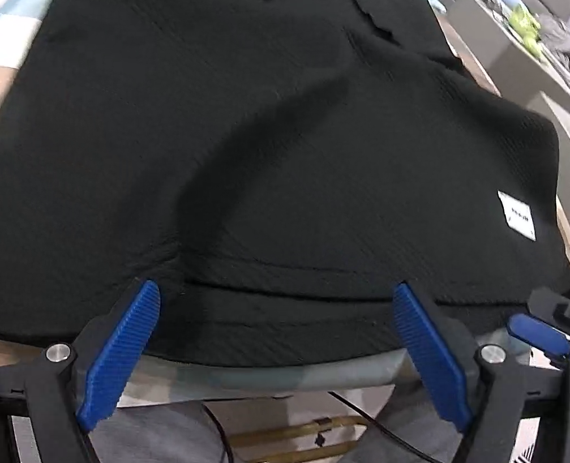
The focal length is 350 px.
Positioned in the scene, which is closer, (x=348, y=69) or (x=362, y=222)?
(x=362, y=222)

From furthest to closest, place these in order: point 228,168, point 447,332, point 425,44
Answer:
point 425,44
point 228,168
point 447,332

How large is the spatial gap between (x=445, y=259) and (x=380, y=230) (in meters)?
0.062

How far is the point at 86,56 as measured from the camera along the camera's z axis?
0.191m

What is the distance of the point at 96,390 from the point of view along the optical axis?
6.5 cm

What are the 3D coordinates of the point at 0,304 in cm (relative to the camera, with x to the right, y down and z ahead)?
(-12.5, 3.7, 11.5)

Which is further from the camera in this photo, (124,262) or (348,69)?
(348,69)

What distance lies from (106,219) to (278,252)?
0.092 metres

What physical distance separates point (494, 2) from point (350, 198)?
1.463m

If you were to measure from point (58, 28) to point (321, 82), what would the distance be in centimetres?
22.0

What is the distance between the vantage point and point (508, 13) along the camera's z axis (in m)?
1.056

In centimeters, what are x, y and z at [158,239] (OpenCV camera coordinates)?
(-6.2, 0.5, 16.3)

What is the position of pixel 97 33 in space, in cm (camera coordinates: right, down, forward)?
(-13.9, -14.2, 20.0)

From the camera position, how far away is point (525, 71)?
0.841 metres

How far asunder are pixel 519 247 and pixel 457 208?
0.097 metres

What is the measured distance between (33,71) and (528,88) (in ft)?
4.160

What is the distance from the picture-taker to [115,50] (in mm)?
203

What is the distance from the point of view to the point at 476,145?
1.130 ft

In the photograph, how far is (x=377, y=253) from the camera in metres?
0.215

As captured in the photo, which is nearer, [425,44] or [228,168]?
[228,168]

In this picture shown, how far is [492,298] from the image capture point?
24.0 cm

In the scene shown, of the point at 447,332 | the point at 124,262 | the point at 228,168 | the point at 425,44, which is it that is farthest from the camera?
the point at 425,44

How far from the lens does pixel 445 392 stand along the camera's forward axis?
7.2 cm
